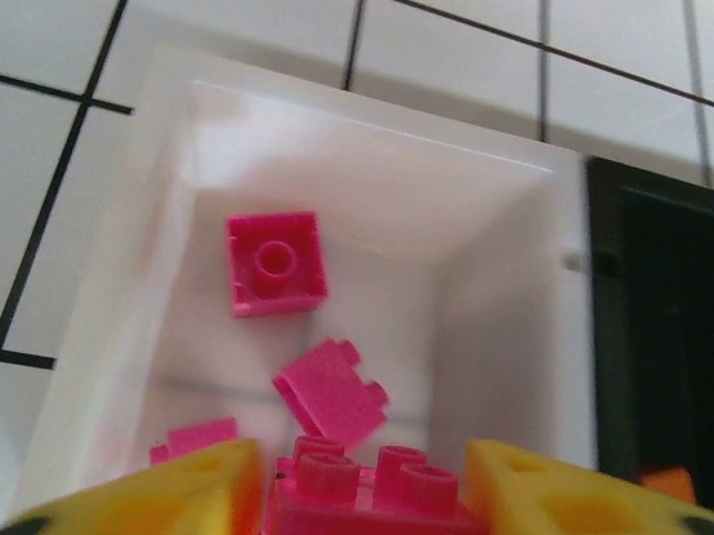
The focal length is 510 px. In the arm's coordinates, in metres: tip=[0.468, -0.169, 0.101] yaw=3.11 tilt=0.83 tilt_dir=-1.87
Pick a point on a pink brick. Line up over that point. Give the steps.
Pink brick: at (339, 533)
Spot straight below the gripper: (361, 464)
Gap right in the picture ≈ -0.009 m
Gap up in the picture ≈ -0.009 m
Picture right, in the arm's axes = (cos(yaw), sin(yaw)) = (cos(3.11), sin(3.11)) = (-1.000, 0.032)
Picture up, in the arm's axes = (-sin(yaw), cos(yaw)) = (-0.032, -1.000)
Move = gap right · picture right + gap up · picture up = -0.009 · (-1.000, 0.032) + (-0.009) · (-0.032, -1.000) = (0.009, 0.009) m
Goal = tip + move = (0.468, -0.169) + (0.009, 0.009) = (0.477, -0.160) m
Length of the move = √(0.009² + 0.009²) = 0.013 m
Lined up before the move (within 0.02 m)? 0.013 < 0.02, so yes
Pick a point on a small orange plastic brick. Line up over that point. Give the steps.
Small orange plastic brick: at (672, 482)
Spot straight below the gripper: (361, 464)
Gap right in the picture ≈ 0.126 m
Gap up in the picture ≈ -0.008 m
Picture right, in the arm's axes = (cos(yaw), sin(yaw)) = (cos(3.11), sin(3.11)) = (-1.000, 0.032)
Picture up, in the arm's axes = (-sin(yaw), cos(yaw)) = (-0.032, -1.000)
Move = gap right · picture right + gap up · picture up = 0.126 · (-1.000, 0.032) + (-0.008) · (-0.032, -1.000) = (-0.126, 0.012) m
Goal = tip + move = (0.468, -0.169) + (-0.126, 0.012) = (0.342, -0.157) m
Length of the move = √((-0.126)² + 0.012²) = 0.127 m
Lined up before the move (within 0.02 m)? 0.127 ≥ 0.02, so no
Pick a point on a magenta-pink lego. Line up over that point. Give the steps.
Magenta-pink lego: at (273, 249)
Spot straight below the gripper: (361, 464)
Gap right in the picture ≈ -0.011 m
Gap up in the picture ≈ 0.067 m
Picture right, in the arm's axes = (cos(yaw), sin(yaw)) = (cos(3.11), sin(3.11)) = (-1.000, 0.032)
Picture up, in the arm's axes = (-sin(yaw), cos(yaw)) = (-0.032, -1.000)
Move = gap right · picture right + gap up · picture up = -0.011 · (-1.000, 0.032) + 0.067 · (-0.032, -1.000) = (0.009, -0.067) m
Goal = tip + move = (0.468, -0.169) + (0.009, -0.067) = (0.477, -0.236) m
Length of the move = √(0.009² + (-0.067)²) = 0.068 m
Lined up before the move (within 0.02 m)? 0.068 ≥ 0.02, so no
